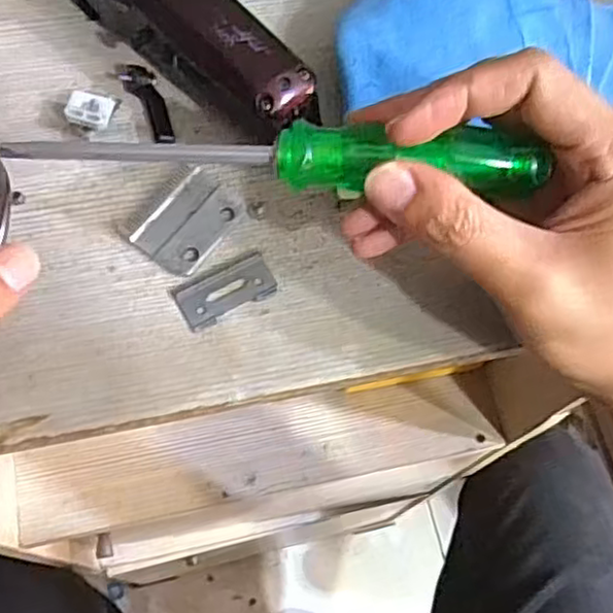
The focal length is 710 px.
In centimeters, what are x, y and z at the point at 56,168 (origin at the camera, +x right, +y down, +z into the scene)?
(-11.2, -6.2, 31.8)

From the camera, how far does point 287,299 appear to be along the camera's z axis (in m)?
0.302

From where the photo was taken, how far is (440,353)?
0.296 m

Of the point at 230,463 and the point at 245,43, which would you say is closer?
the point at 245,43

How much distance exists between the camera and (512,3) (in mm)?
309

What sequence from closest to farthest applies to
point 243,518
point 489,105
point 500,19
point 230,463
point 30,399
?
1. point 489,105
2. point 30,399
3. point 500,19
4. point 230,463
5. point 243,518

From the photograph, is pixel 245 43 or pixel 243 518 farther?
pixel 243 518

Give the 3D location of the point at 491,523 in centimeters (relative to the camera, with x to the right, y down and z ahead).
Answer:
(17.1, 20.1, 66.1)

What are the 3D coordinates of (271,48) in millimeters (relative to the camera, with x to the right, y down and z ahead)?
(-15, -110, 304)

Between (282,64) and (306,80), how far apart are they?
1.2 centimetres

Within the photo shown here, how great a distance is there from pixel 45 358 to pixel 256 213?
0.350ft

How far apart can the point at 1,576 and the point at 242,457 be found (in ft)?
0.775

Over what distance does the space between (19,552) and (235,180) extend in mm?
352

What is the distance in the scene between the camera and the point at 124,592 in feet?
3.532

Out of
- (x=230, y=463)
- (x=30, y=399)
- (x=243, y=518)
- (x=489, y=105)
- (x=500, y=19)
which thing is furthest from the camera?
(x=243, y=518)

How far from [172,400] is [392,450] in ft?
1.018

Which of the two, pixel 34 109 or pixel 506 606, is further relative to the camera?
pixel 506 606

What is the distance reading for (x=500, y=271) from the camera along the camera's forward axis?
0.238 m

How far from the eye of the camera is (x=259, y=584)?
110.0 cm

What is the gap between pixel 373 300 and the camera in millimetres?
304

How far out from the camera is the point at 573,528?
60.4 cm

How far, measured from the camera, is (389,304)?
30.3 centimetres

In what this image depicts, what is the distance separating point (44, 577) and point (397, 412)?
32.8 cm
